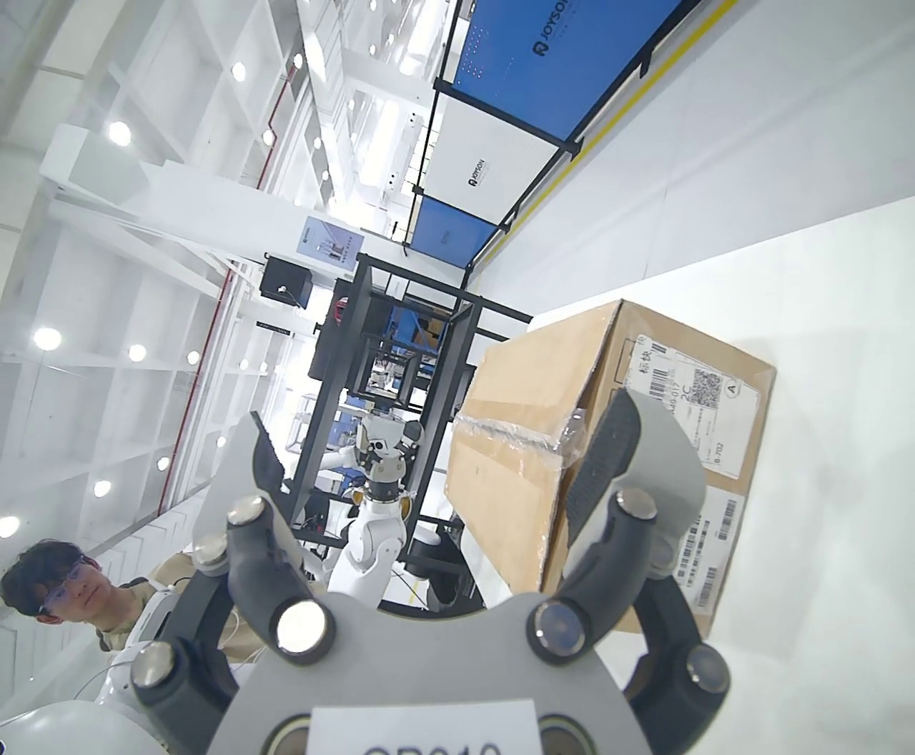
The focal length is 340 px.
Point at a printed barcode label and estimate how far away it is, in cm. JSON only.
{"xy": [732, 504], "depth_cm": 27.0}
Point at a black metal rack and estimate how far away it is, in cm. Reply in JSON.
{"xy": [449, 376], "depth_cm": 105.8}
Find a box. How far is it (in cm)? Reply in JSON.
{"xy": [541, 389], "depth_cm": 31.2}
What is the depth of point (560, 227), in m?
2.390
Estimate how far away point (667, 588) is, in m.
0.075
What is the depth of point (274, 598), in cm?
6.1
